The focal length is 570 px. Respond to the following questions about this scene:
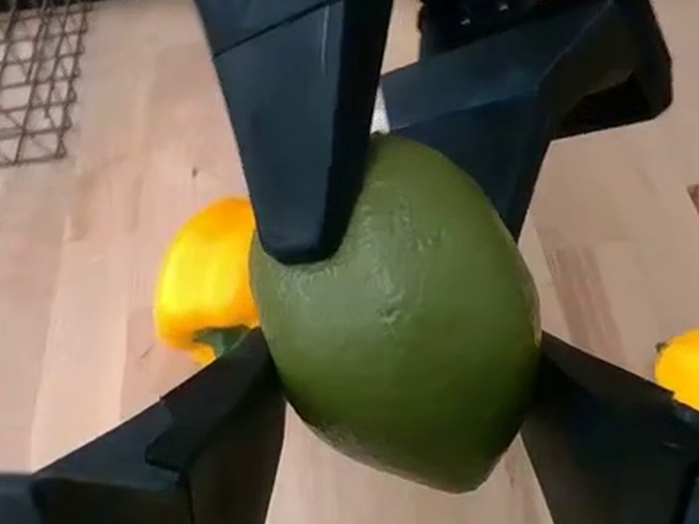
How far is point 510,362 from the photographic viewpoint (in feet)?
0.268

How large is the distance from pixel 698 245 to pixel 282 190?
0.311m

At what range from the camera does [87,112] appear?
405mm

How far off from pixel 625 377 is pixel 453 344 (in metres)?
0.026

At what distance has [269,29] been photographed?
0.279ft

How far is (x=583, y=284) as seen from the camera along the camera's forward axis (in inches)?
12.26

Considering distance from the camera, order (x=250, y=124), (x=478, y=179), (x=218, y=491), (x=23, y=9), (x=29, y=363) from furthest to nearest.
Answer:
(x=23, y=9) → (x=29, y=363) → (x=478, y=179) → (x=250, y=124) → (x=218, y=491)

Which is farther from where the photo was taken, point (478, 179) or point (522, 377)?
point (478, 179)

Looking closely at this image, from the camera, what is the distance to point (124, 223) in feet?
1.160

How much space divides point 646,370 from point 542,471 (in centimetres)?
22.5

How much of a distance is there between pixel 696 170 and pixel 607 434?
333 mm

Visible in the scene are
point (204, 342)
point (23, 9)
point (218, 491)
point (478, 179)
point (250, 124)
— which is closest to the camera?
point (218, 491)

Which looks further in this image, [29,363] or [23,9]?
[23,9]

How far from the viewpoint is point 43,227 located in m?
0.357

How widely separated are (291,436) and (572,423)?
0.716 feet

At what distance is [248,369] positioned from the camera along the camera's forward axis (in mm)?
86

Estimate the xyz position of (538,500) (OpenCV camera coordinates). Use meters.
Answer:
(0.086, 0.108, 0.259)

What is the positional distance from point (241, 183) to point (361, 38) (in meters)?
0.293

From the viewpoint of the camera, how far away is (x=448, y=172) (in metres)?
0.085

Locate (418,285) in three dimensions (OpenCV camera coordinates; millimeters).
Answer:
(9, 3, 76)

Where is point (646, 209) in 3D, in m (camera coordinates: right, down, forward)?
(0.173, -0.030, 0.332)

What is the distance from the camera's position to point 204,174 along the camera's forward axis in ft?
1.209

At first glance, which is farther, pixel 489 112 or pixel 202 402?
pixel 489 112
